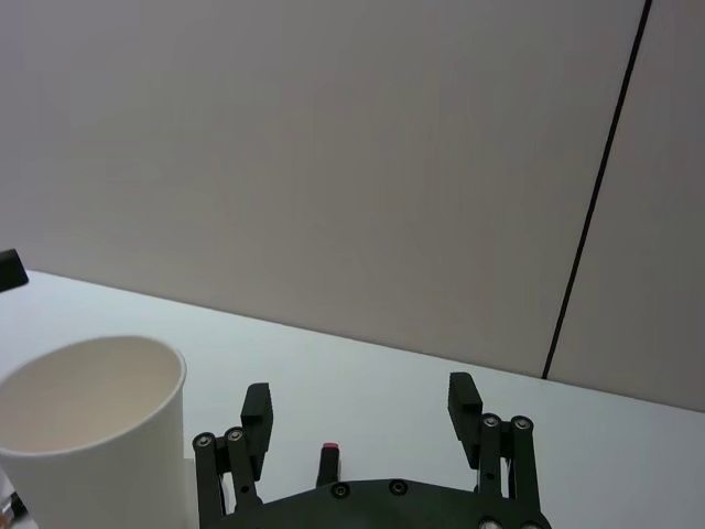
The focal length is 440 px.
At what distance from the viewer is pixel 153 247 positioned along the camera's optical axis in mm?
489

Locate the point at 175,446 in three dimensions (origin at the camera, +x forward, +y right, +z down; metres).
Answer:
(0.222, -0.090, 0.094)

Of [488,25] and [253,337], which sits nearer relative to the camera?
[488,25]

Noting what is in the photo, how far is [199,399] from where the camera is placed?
0.387 meters

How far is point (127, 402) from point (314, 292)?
0.717ft

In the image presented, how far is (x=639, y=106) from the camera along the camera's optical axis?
29.2 cm

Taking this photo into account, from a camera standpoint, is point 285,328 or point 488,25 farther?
point 285,328

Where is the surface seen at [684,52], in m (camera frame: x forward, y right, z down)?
(0.274, 0.212, -0.135)

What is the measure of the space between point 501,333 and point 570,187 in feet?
0.466

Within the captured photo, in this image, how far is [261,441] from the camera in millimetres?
152

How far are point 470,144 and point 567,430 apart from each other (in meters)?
0.249

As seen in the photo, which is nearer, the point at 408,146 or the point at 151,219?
the point at 408,146

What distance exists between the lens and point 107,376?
0.248m

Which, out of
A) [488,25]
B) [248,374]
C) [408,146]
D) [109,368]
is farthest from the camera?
[248,374]

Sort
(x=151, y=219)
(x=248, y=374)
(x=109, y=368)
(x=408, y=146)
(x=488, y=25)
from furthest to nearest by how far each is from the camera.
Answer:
(x=151, y=219) > (x=248, y=374) > (x=408, y=146) > (x=488, y=25) > (x=109, y=368)

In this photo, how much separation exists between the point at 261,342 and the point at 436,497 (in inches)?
14.15

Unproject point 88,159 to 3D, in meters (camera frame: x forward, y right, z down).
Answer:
(0.468, -0.285, -0.115)

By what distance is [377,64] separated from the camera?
33.5 centimetres

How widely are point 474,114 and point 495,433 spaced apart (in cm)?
25.4

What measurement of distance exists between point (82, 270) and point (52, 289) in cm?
3.9

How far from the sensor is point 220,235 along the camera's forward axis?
17.78 inches

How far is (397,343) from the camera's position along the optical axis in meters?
0.438

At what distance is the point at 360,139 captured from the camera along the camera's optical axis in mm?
363
